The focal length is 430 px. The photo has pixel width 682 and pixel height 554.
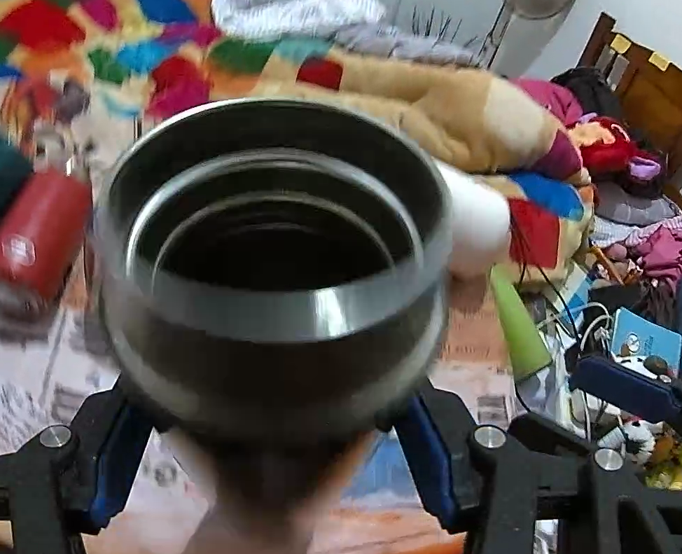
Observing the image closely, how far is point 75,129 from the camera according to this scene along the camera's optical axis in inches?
17.61

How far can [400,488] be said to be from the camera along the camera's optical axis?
0.863ft

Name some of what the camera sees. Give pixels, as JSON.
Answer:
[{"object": "dark cylindrical cup", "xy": [274, 276]}]

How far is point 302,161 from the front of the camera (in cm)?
10.1

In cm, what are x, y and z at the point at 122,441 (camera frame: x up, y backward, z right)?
(-3.6, -7.8, -4.5)

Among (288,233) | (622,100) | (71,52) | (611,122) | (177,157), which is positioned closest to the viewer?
(177,157)

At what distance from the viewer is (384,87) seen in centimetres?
71.0

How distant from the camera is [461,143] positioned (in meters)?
0.686

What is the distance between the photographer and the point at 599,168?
0.907m

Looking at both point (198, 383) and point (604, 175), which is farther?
point (604, 175)

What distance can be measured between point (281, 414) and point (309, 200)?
0.056m

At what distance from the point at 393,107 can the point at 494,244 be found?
1.372 feet

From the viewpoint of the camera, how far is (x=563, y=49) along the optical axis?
1561 mm

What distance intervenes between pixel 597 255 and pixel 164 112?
3.037 ft

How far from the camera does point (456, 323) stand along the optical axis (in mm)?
361

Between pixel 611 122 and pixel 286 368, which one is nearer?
pixel 286 368

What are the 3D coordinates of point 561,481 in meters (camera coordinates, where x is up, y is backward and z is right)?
(-0.041, -0.072, 0.046)

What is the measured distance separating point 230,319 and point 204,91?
2.186 ft
